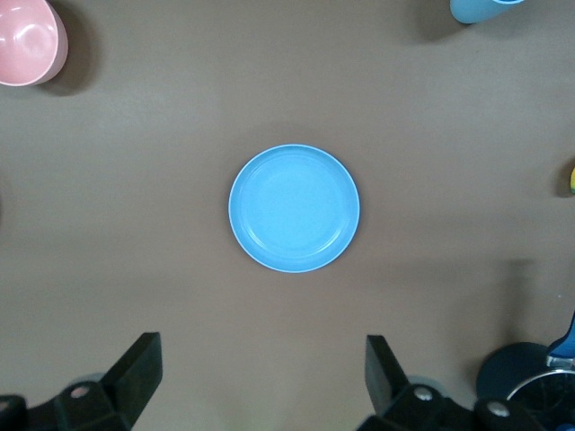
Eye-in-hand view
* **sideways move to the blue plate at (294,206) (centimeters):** right by 2.1
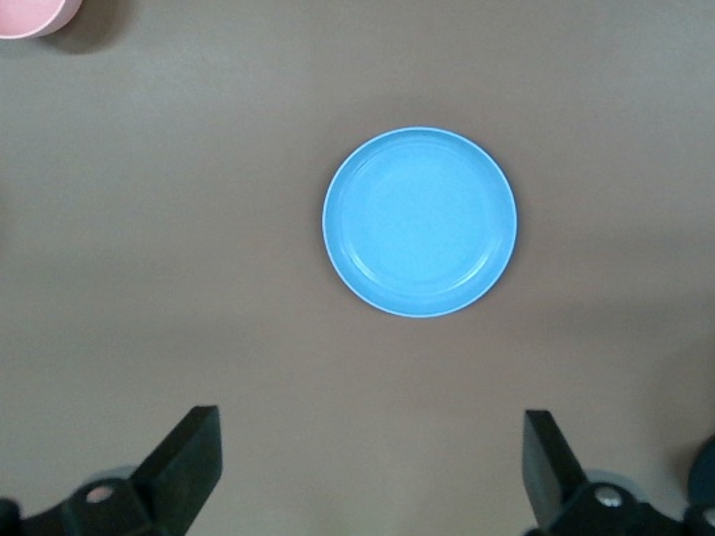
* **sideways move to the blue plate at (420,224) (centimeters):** right by 2.4
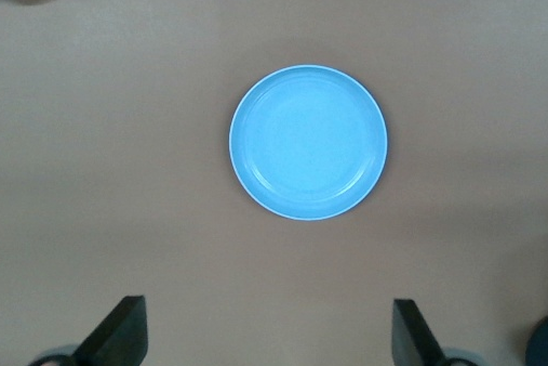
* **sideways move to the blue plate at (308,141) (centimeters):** right by 2.4
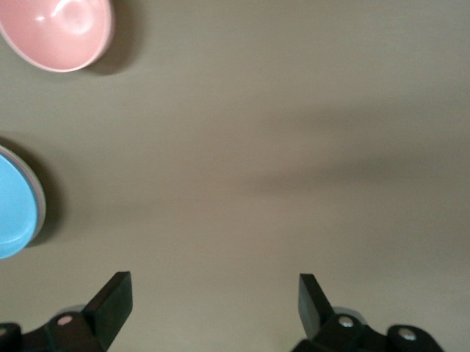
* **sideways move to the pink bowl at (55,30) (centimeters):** left by 23.2
